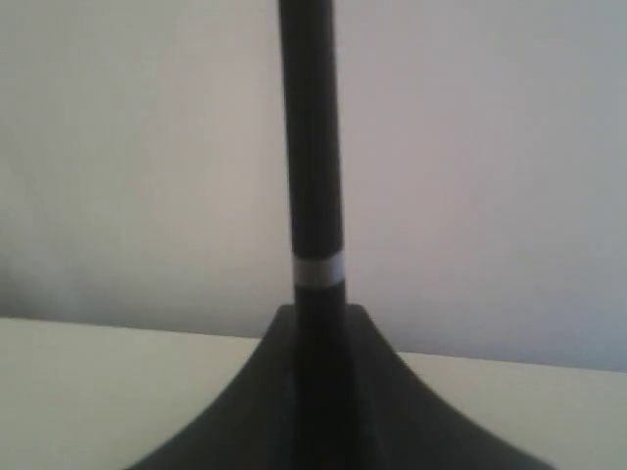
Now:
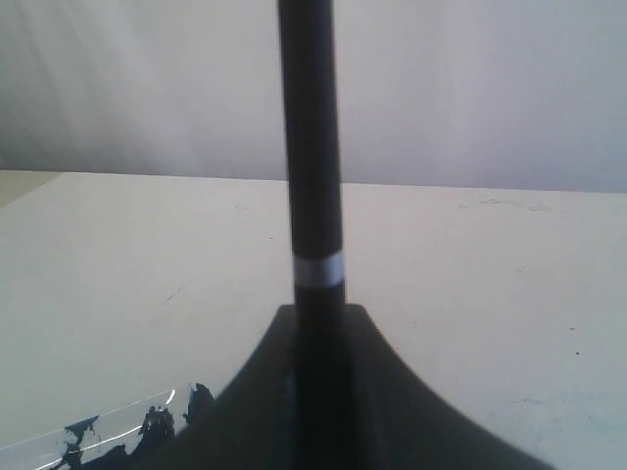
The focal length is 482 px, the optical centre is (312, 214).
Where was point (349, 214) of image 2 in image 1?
hidden
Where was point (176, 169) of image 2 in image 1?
[59, 313]
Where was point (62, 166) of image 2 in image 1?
out of view
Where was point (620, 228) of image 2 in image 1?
[475, 394]
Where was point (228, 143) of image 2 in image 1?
[121, 290]
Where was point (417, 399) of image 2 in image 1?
on the gripper
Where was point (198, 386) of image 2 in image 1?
out of view
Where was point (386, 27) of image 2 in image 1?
[277, 207]
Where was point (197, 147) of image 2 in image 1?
[85, 292]
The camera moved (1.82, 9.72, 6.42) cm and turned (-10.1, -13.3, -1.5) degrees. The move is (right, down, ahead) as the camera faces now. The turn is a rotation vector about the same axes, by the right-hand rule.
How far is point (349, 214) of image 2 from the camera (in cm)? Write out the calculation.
Match in image 1: hidden, so can't triangulate
Depth by eye: about 59.3 cm
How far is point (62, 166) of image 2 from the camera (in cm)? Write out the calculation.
Match in image 1: out of view, so can't triangulate
Depth by eye: about 130.0 cm
